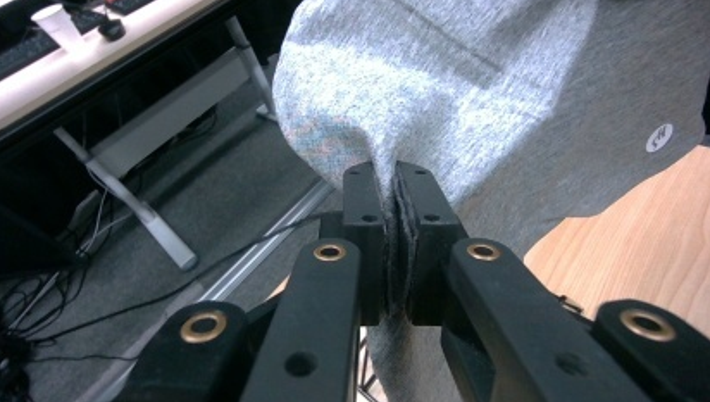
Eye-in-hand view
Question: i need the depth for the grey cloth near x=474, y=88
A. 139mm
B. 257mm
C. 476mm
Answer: A.

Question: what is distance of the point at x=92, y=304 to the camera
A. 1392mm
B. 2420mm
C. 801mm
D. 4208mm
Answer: A.

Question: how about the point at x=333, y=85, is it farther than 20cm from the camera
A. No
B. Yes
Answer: A.

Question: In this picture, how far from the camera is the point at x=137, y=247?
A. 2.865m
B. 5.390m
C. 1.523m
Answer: C.

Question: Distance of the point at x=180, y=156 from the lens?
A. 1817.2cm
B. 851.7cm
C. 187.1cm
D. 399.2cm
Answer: C.

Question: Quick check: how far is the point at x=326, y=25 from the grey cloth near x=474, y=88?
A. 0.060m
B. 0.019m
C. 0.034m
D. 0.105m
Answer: A.

